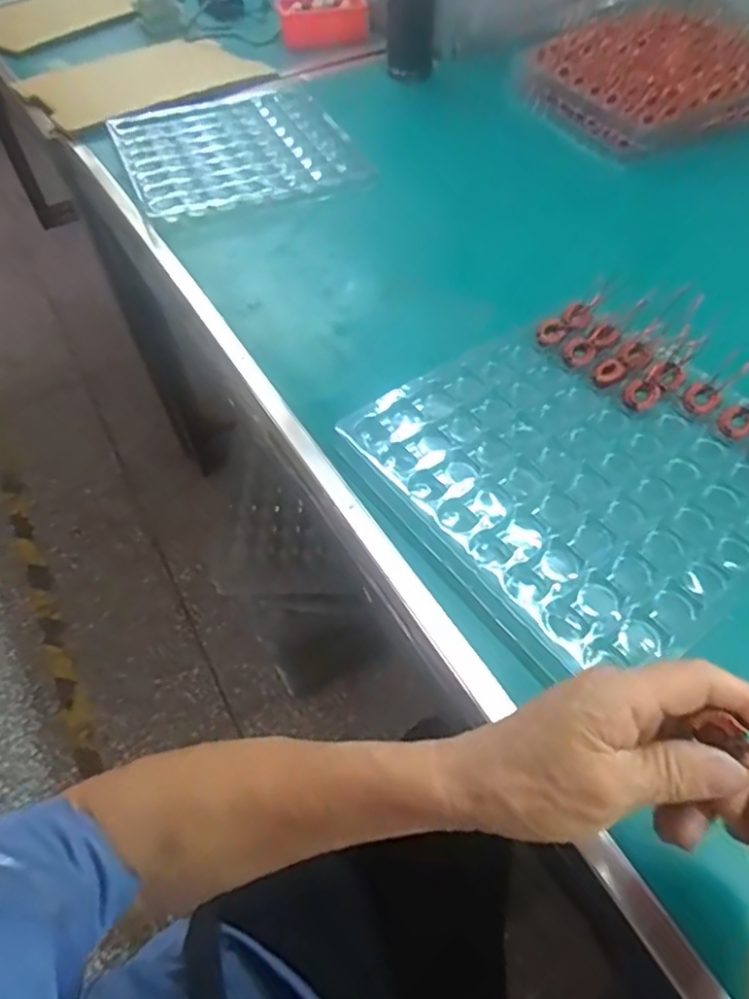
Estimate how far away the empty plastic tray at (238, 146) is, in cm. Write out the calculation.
Opposite edges: (125, 172), (346, 133)
Actual size ≈ 29.8 cm
Size in pixels = sqrt((346 - 125)^2 + (172 - 133)^2) = 224 px
Focal length ≈ 620 px
Distance = focal length * actual size / size in pixels = 620 * 29.8 / 224 = 82.5 cm
